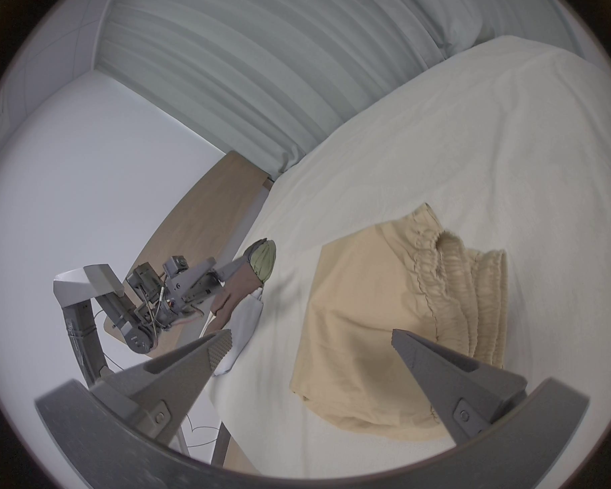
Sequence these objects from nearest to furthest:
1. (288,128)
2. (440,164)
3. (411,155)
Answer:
(440,164) < (411,155) < (288,128)

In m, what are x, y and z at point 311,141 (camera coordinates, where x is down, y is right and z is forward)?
(-0.741, 0.040, 1.140)

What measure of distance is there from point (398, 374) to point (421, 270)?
10.6cm

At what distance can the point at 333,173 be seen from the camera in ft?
1.90

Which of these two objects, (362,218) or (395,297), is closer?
(395,297)

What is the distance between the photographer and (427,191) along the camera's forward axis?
233 millimetres

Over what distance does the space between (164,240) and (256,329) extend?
819mm

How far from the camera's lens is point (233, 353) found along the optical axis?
1.304ft

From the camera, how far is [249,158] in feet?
4.21

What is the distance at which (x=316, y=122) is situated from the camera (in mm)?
999

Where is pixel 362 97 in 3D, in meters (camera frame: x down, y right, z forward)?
(-0.864, 0.328, 0.804)

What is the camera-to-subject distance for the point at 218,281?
1.010ft

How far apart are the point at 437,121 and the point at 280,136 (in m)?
1.11

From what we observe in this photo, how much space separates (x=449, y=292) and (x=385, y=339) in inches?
3.10

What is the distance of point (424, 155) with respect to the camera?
28.1cm

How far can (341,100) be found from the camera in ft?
2.78

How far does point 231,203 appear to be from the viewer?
1157 mm

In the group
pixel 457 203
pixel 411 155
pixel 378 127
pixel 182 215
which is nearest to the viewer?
pixel 457 203

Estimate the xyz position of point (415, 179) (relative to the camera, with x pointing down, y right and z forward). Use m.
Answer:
(-0.118, 0.198, 0.269)

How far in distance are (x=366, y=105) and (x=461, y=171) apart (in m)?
0.97

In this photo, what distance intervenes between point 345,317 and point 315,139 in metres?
1.25

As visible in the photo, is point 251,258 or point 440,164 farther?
point 251,258

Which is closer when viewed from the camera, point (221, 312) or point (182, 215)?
point (221, 312)
